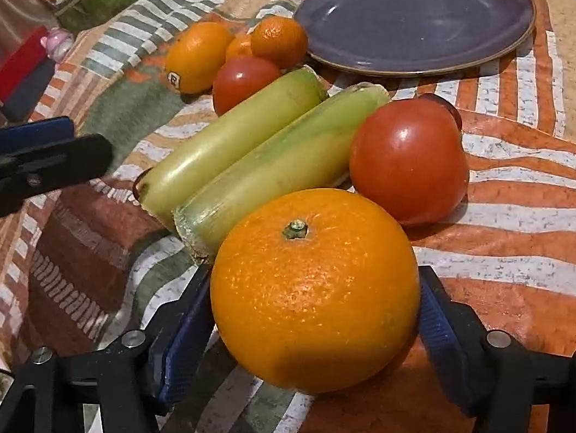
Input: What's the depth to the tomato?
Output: 11.6 cm
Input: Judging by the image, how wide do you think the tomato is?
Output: 4.5 cm
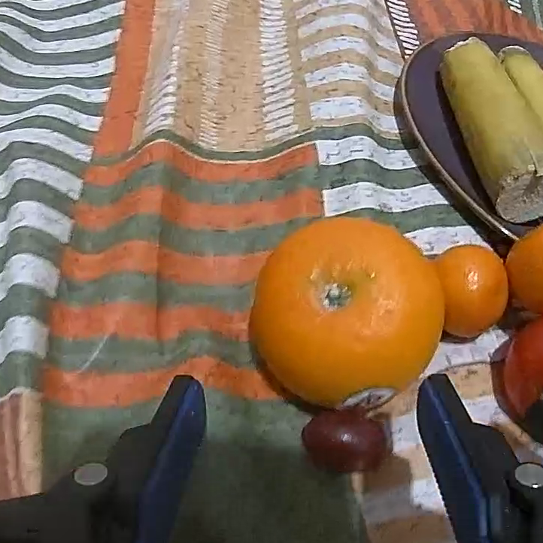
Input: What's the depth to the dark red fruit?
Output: 14.0 cm
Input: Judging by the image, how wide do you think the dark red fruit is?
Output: 2.8 cm
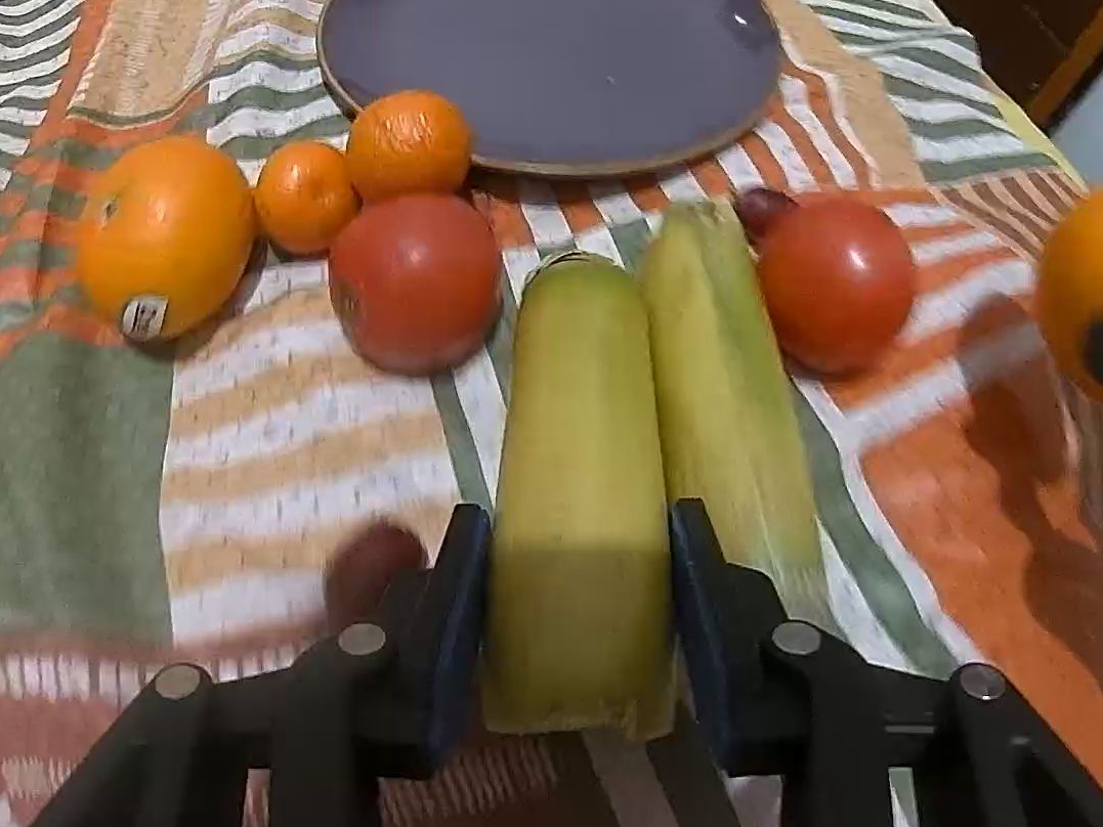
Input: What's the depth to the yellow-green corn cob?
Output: 11.0 cm
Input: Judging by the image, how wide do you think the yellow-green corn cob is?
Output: 3.2 cm
